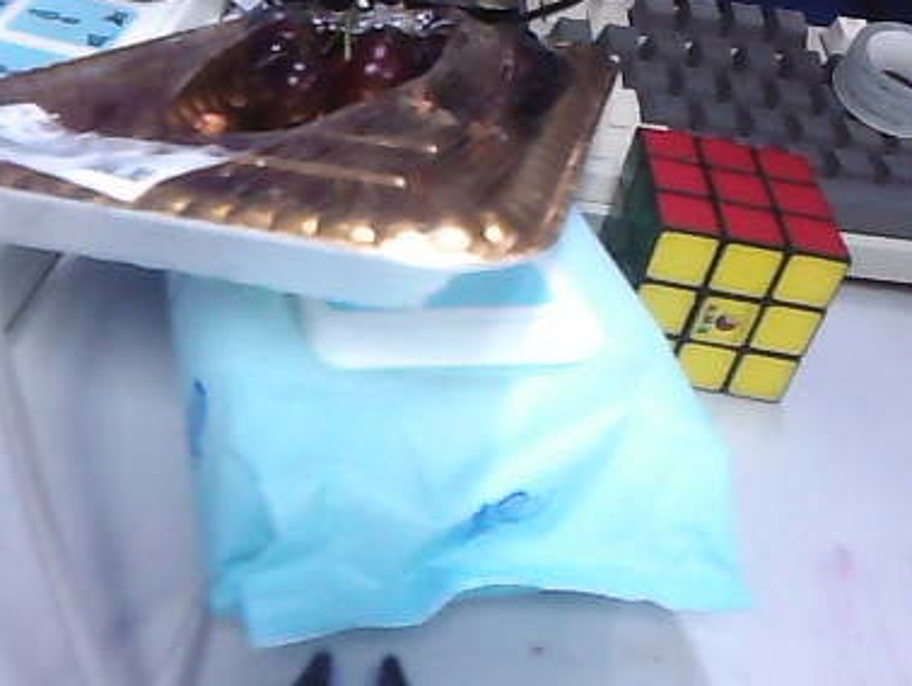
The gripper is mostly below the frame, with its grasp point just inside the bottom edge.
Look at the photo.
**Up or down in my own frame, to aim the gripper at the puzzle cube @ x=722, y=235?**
down

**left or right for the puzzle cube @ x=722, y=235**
right

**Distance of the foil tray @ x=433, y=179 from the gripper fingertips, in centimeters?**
approximately 13.3 cm

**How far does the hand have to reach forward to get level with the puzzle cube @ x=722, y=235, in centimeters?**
approximately 20.4 cm

